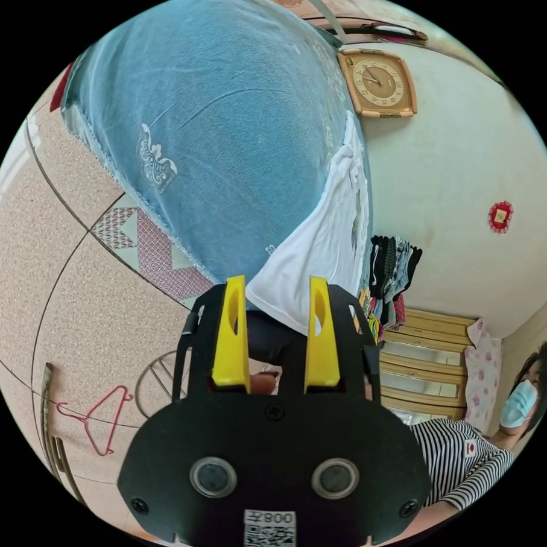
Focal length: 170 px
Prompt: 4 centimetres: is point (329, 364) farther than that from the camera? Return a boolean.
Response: true

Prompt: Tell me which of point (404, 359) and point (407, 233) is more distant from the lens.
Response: Of point (404, 359) and point (407, 233), the more distant from the viewpoint is point (404, 359).

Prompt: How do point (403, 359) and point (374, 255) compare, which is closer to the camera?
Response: For point (403, 359) versus point (374, 255), closer to the camera is point (374, 255).

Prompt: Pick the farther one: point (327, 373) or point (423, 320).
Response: Of point (327, 373) and point (423, 320), the one sitting further away is point (423, 320).

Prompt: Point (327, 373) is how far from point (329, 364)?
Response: The segment joining point (329, 364) and point (327, 373) has a length of 0.4 centimetres.

